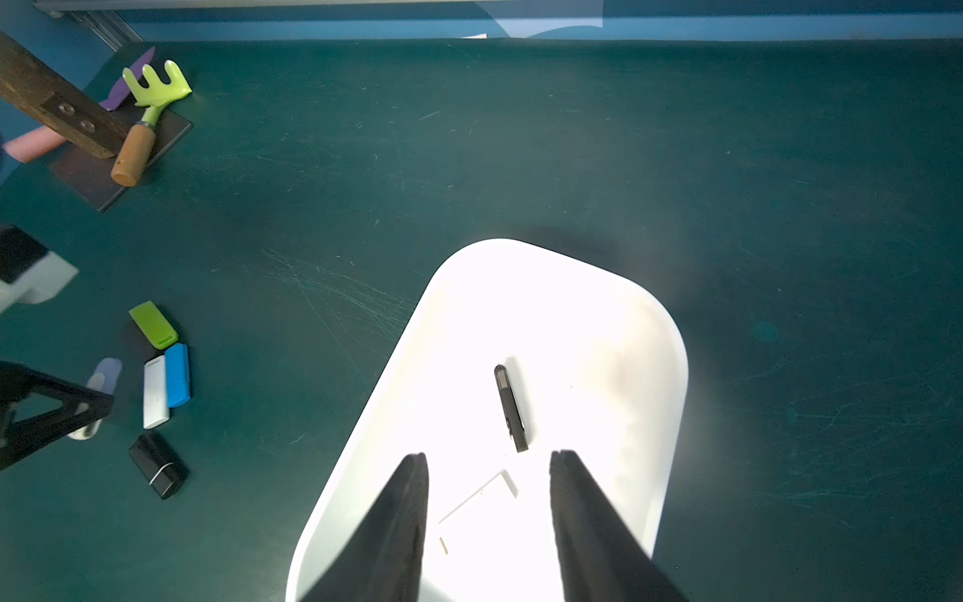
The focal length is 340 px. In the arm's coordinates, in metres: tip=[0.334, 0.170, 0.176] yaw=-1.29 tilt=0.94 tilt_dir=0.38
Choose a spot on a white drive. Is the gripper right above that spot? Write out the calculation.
White drive: pixel (479, 500)
Going straight down, the gripper lands at: (512, 475)
Gap right in the picture ~ -0.023 m
Gap up in the picture ~ -0.015 m
Picture right, in the arm's axes = (cos(yaw), sin(yaw)) = (cos(-1.29), sin(-1.29)) = (0.277, -0.961)
Picture up, in the arm's axes = (-sin(yaw), cos(yaw)) = (0.961, 0.277)
Move = gap right * picture right + gap up * picture up = -0.023 * (0.277, -0.961) + (-0.015) * (0.961, 0.277) = (-0.021, 0.018) m
Goal = tip + move = (0.334, 0.170) + (-0.021, 0.018) = (0.313, 0.188) m
Distance to move = sqrt((-0.021)**2 + 0.018**2) = 0.028 m
Lined up (within 0.02 m)? 0.028 >= 0.02, so no
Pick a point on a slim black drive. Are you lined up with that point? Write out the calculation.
Slim black drive: pixel (509, 407)
Going straight down, the gripper lands at: (512, 475)
Gap right in the picture ~ 0.001 m
Gap up in the picture ~ 0.041 m
Picture right, in the arm's axes = (cos(yaw), sin(yaw)) = (cos(-1.29), sin(-1.29)) = (0.277, -0.961)
Picture up, in the arm's axes = (-sin(yaw), cos(yaw)) = (0.961, 0.277)
Move = gap right * picture right + gap up * picture up = 0.001 * (0.277, -0.961) + 0.041 * (0.961, 0.277) = (0.040, 0.010) m
Goal = tip + move = (0.334, 0.170) + (0.040, 0.010) = (0.374, 0.180) m
Distance to move = sqrt(0.040**2 + 0.010**2) = 0.041 m
Lined up (within 0.02 m)? 0.041 >= 0.02, so no
